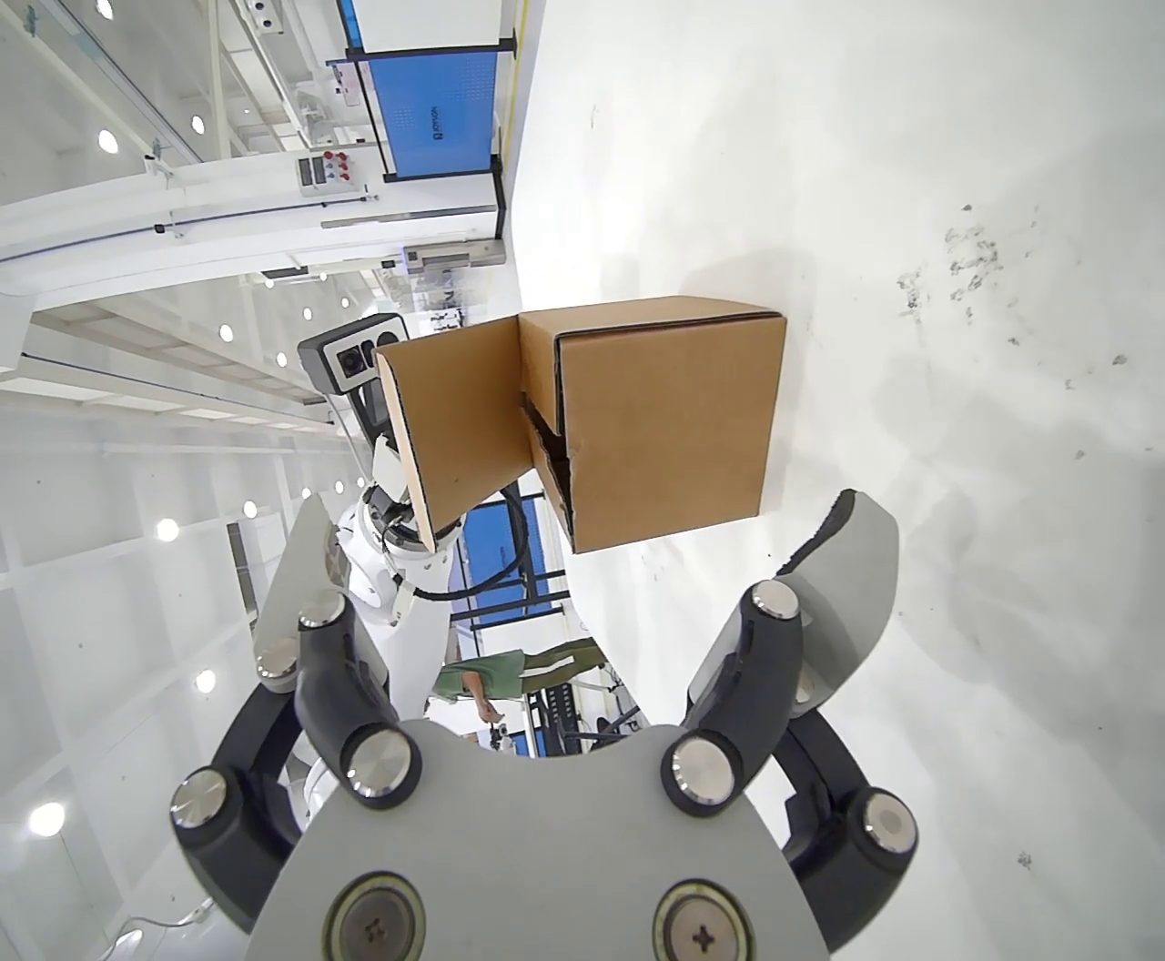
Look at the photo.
the blue board near 439,98 depth value (cm): 234
the small brown cardboard carton near 637,409 observed depth (cm): 15
the blue board near 439,98 width (cm): 62
3D dist the small brown cardboard carton near 637,409 to the blue board near 439,98 (cm): 307
